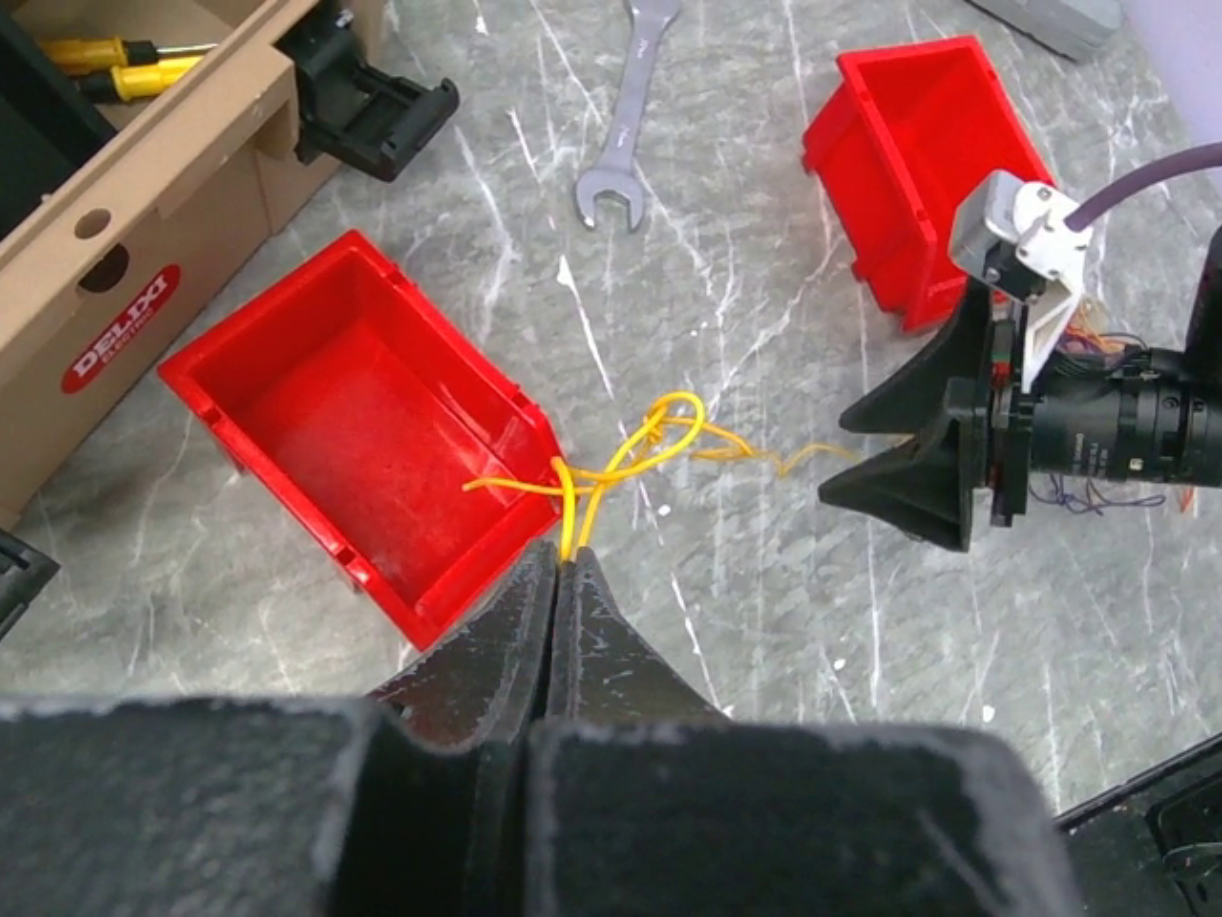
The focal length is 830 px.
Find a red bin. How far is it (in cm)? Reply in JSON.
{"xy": [936, 96], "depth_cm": 60.1}
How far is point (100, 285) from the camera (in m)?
0.33
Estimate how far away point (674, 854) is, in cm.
3.1
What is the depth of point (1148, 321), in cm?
64.8
